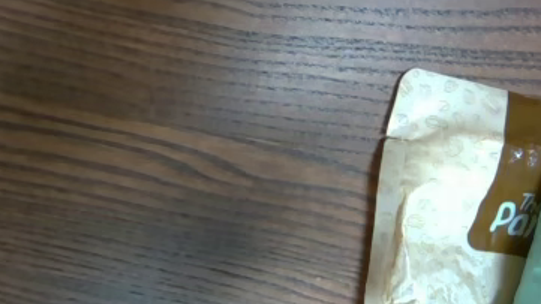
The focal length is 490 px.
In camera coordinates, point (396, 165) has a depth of 19.6 cm.
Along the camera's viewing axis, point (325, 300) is 21.0 cm out.
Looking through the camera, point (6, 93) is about 18.0 cm away.
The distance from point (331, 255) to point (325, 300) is 2.1 cm.
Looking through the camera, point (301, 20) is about 18.6 cm away.
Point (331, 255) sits 20.6 cm from the camera.
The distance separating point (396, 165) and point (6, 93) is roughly 15.2 cm.
